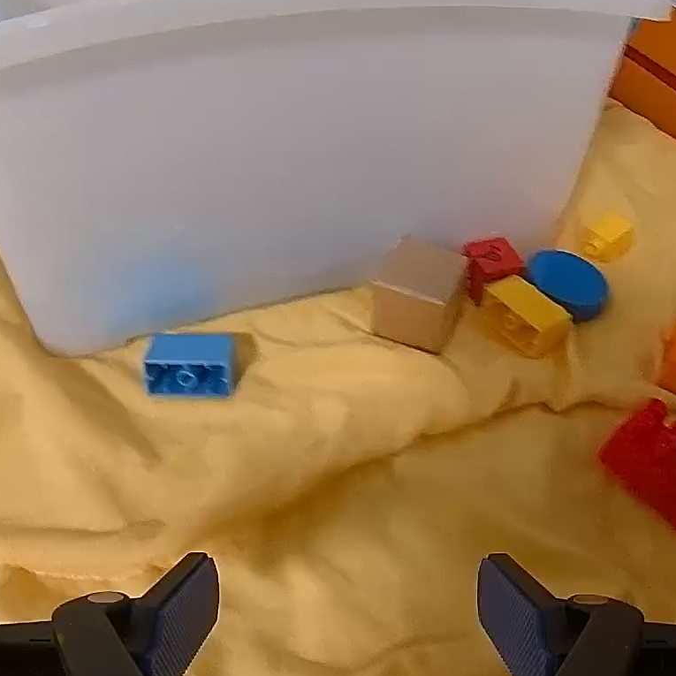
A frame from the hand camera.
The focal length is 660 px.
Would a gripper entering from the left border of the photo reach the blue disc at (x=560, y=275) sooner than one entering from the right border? no
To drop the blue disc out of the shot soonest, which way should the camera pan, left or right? left
